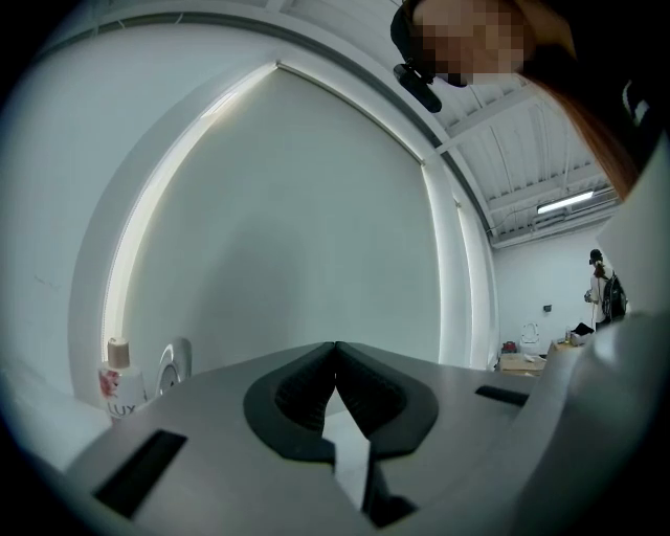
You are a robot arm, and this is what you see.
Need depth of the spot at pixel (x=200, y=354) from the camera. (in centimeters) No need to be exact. 30 cm, roughly.
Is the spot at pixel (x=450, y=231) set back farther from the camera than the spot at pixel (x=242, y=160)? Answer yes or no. yes
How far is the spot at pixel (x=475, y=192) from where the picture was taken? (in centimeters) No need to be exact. The spot at pixel (x=475, y=192) sits about 179 cm away.
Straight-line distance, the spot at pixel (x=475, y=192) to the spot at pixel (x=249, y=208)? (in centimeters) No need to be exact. 290 cm or so.
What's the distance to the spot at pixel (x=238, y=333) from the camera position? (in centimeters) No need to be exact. Its depth is about 37 cm.
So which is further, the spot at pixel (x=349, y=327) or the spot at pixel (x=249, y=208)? It's the spot at pixel (x=349, y=327).
